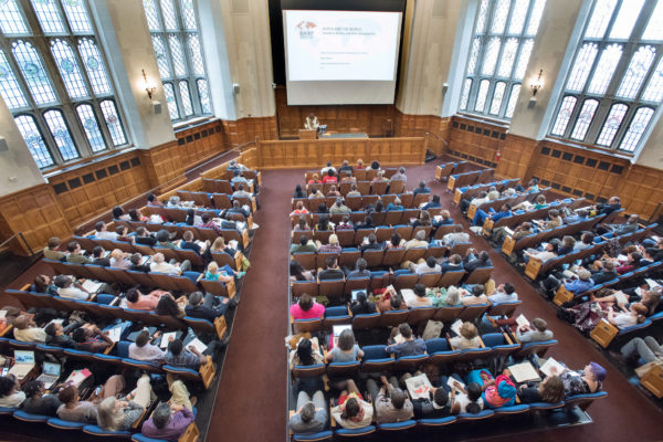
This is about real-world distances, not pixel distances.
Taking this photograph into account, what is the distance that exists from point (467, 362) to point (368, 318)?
5.57ft

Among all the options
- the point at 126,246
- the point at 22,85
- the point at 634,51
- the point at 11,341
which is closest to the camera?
the point at 11,341

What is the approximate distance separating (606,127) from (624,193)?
244 cm

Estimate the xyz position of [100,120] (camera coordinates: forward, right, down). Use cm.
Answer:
(984, -737, -318)

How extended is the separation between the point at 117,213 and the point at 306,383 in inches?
256

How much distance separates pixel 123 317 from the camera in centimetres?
543

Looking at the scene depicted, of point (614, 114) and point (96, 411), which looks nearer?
point (96, 411)

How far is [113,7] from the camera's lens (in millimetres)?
8797

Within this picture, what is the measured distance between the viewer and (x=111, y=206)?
1013 cm

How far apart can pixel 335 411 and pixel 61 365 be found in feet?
14.4

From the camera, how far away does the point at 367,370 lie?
4664mm

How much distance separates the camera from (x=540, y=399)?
13.6 feet

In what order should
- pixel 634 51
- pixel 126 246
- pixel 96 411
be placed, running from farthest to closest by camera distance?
pixel 634 51 > pixel 126 246 > pixel 96 411

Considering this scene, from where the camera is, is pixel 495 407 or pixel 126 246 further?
pixel 126 246

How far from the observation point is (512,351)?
4.96m

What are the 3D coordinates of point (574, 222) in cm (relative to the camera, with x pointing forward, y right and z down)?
(796, 626, 4)

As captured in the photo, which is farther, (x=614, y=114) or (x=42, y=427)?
(x=614, y=114)

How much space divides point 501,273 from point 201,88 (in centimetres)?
1335

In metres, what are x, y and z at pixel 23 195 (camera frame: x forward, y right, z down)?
(7.79, -7.76, -0.65)

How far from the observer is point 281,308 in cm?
636

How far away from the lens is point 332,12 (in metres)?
12.8

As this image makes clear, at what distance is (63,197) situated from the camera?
892cm

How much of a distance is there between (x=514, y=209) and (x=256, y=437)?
885 centimetres
